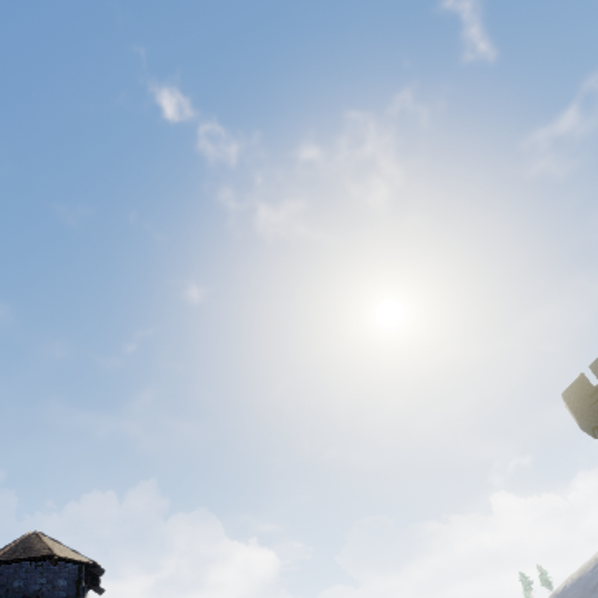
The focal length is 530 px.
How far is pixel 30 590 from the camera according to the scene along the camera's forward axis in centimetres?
2009

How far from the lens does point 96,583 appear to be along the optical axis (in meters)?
24.0

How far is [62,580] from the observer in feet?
68.9

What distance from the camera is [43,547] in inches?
861

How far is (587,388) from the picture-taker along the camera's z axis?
22.1 meters
